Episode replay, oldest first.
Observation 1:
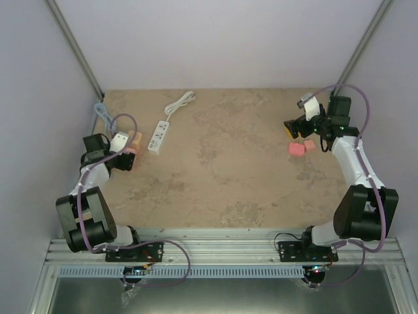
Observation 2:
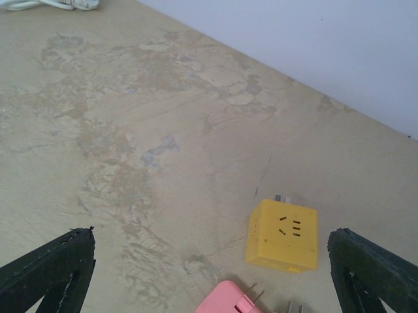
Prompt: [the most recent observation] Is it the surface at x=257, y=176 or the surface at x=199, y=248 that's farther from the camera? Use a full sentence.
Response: From the camera's viewpoint, the farther of the surface at x=257, y=176 and the surface at x=199, y=248 is the surface at x=257, y=176.

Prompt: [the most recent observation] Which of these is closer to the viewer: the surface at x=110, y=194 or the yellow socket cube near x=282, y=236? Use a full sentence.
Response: Between the surface at x=110, y=194 and the yellow socket cube near x=282, y=236, the lens is nearest to the yellow socket cube near x=282, y=236.

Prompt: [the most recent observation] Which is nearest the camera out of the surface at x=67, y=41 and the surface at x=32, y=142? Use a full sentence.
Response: Looking at the surface at x=67, y=41 and the surface at x=32, y=142, what sits nearer the lens is the surface at x=32, y=142.

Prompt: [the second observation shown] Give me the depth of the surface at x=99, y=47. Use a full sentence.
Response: Looking through the camera, the surface at x=99, y=47 is about 16.8 inches away.

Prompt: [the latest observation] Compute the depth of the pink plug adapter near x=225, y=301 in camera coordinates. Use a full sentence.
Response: The picture puts the pink plug adapter near x=225, y=301 at a depth of 10.0 inches.

